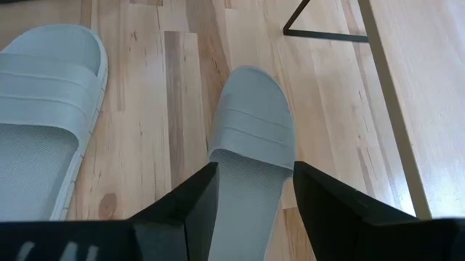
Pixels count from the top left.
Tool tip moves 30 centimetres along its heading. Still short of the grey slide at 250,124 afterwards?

No

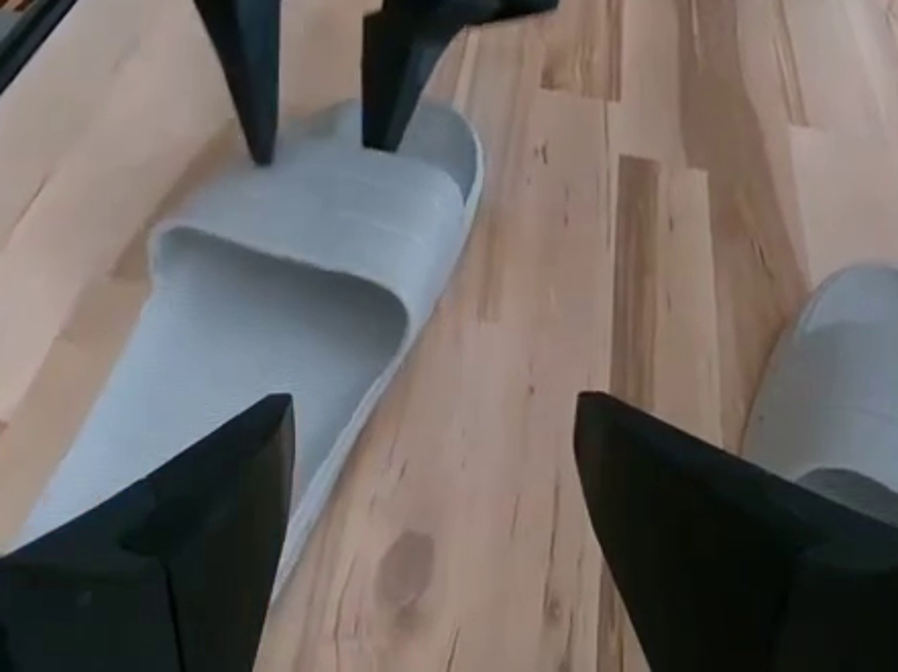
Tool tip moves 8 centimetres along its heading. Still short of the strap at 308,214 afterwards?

Yes

